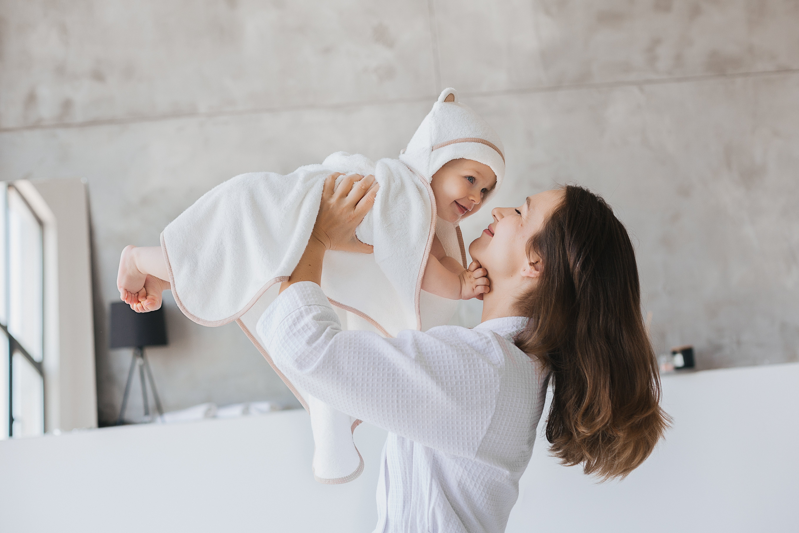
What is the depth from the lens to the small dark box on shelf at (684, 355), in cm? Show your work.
Opposite edges: (682, 345), (682, 368)
Actual size across the line of sight ≈ 10.4 cm
Apparent size = 368 - 345 = 23 px
Focal length ≈ 550 px
Distance = focal length * actual size / apparent size = 550 * 10.4 / 23 = 248.7 cm
